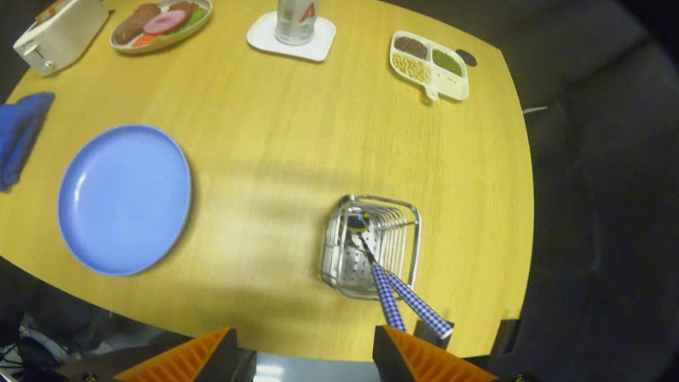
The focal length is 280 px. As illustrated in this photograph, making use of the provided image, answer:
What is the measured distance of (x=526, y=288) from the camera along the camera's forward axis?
1.299ft

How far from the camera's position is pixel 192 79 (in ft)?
1.146

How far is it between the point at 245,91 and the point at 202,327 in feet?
1.188

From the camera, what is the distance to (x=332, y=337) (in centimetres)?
30.0

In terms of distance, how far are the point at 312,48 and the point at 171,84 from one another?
226 millimetres

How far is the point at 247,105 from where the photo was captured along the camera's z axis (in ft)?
1.158

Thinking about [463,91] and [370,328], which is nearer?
[370,328]

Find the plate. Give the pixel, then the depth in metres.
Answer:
(124, 199), 0.274 metres

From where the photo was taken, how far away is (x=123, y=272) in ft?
0.773

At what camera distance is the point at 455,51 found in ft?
1.599

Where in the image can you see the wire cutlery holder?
(375,243)

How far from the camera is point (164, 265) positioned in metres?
0.274

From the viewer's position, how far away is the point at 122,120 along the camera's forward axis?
307 millimetres

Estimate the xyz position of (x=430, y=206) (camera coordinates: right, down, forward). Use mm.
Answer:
(126, 22, 372)

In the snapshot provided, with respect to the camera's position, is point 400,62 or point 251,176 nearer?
point 251,176

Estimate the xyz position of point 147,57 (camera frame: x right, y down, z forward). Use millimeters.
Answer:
(-311, -279, 345)

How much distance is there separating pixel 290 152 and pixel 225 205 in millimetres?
110

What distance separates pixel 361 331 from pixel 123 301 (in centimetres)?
31.0

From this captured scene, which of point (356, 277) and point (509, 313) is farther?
point (509, 313)
